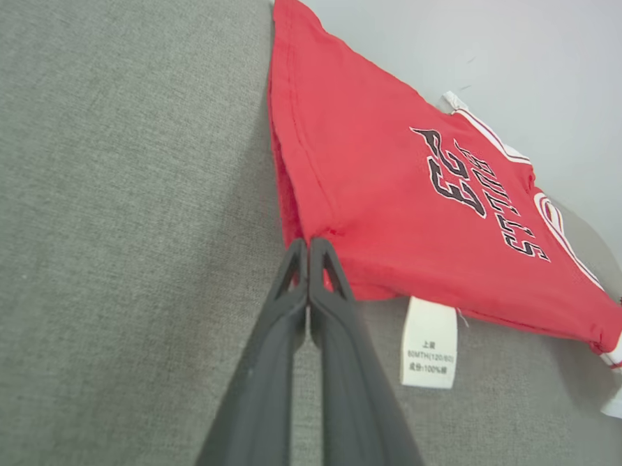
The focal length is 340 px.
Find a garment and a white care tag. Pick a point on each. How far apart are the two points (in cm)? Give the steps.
Garment: at (405, 183), depth ≈ 22.1 cm
White care tag: at (430, 325), depth ≈ 13.2 cm
Offset across the image ≈ 6.5 cm
Depth offset = 22.1 - 13.2 = 8.9 cm
Total distance = √(offset across the image² + depth offset²) = √(6.5² + 8.9²) = 11.0 cm
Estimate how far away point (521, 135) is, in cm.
63.4
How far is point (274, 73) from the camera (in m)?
0.220
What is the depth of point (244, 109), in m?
0.198
